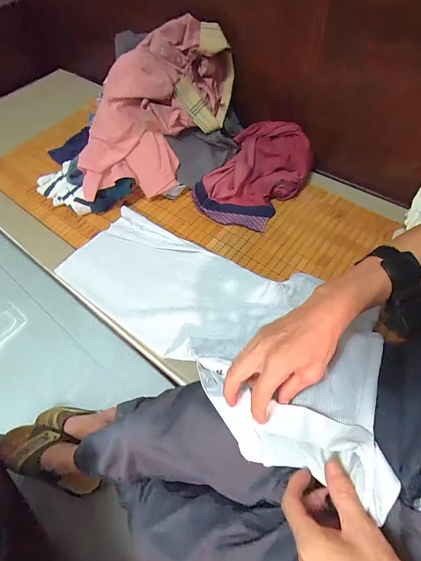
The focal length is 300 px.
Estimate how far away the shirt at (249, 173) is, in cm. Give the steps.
Edge pixels: (298, 124), (216, 222)
Real size ≈ 29.8 cm
Size in the image = √((298 - 216)² + (222 - 124)²) = 128 px
Distance = focal length · real size / size in the image = 300 · 29.8 / 128 = 69.8 cm
